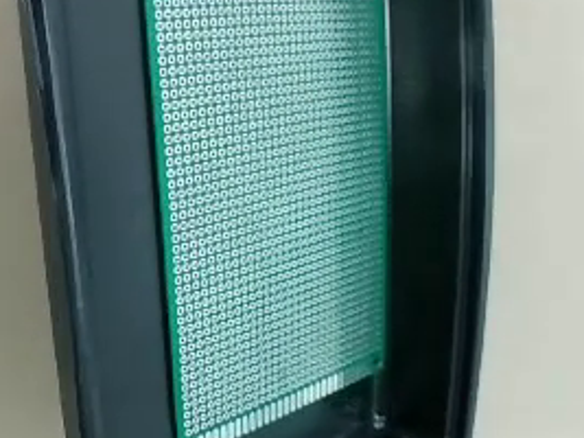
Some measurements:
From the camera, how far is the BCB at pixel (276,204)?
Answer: 179 millimeters
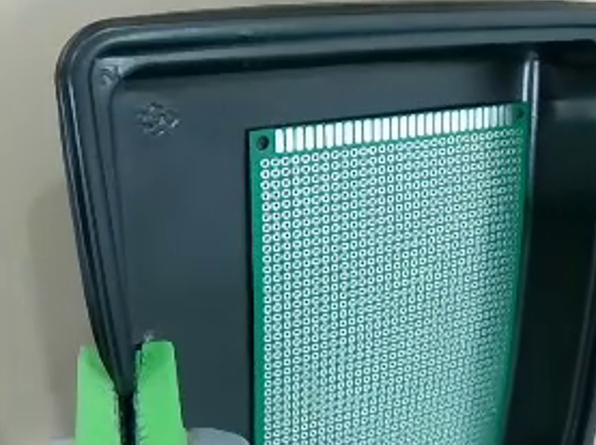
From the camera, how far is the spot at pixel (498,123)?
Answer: 188 millimeters
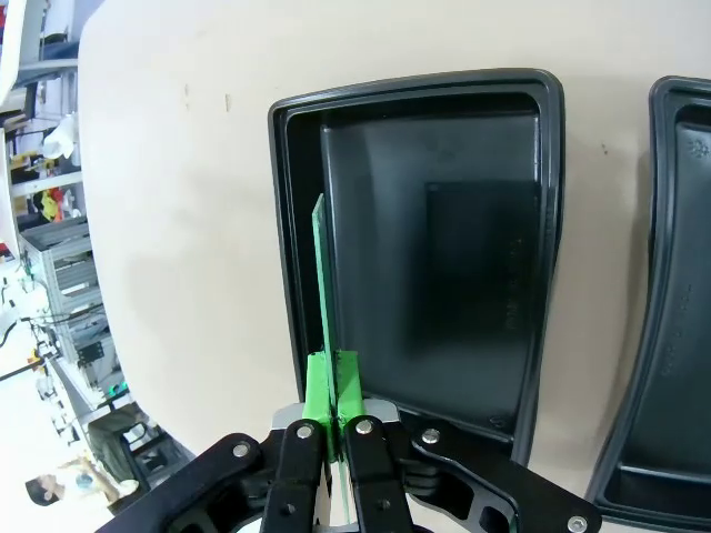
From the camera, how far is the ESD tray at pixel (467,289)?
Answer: 188 millimeters
